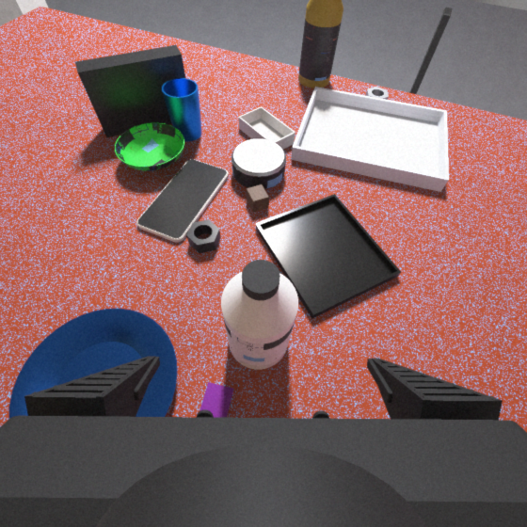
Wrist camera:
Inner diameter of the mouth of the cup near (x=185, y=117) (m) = 0.051
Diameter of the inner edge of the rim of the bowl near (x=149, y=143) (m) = 0.105
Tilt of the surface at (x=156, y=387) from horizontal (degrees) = 19
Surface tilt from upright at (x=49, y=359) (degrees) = 73
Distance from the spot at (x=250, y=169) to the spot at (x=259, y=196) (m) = 0.045
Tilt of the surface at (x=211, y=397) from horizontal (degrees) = 0
